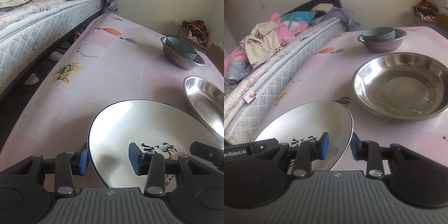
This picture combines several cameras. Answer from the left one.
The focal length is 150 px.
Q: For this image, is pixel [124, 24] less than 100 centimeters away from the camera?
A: yes
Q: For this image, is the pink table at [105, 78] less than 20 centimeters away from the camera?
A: no
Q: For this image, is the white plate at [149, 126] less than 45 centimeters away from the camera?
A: yes
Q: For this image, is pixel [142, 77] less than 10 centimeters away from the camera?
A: no
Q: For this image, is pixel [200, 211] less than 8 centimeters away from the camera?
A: yes
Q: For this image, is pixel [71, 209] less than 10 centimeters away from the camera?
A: yes
